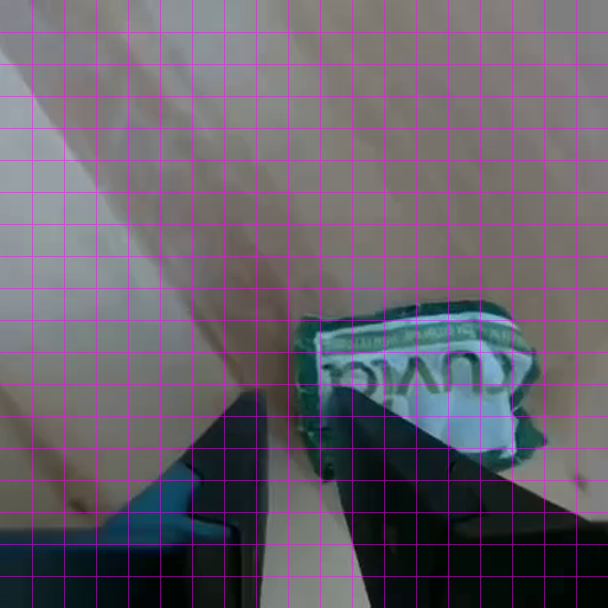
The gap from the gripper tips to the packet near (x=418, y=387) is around 0.9in.
